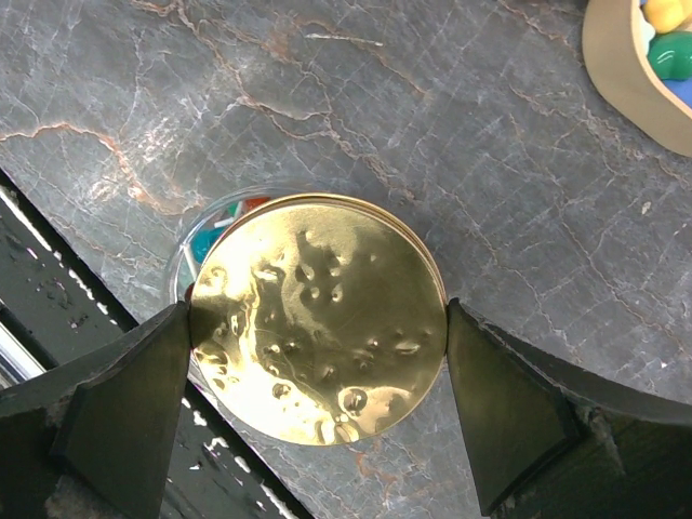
Where along the depth axis is the point at 342,174, counting from the camera? Answer in centimetres. No need to be exact. Number only.
=> 21
Say the depth of the point at 678,418. Answer in centimetres. No need to be exact. Number only.
=> 6
How far off is the point at 676,49 from whoever took this picture? Answer in centimetres. No need to be exact. Number only.
=> 18
Verify: the point at 439,438 has smaller depth from the camera than the point at 265,90.
=> no
How far into the scene is the point at 622,53, counting from the camera? Answer in centimetres. No need to be exact. Number only.
=> 17
So how far away from us is the point at 356,117 in this picture? Answer in centimetres. No need to be exact. Number only.
=> 21
Length of the straight line joining the point at 356,117 and the point at 439,438? Answer in centimetres. No need to be exact. Number only.
=> 16
For the log: distance between the point at 678,418 and the point at 622,53? Answer in centimetres. No need to be exact. Number only.
=> 15
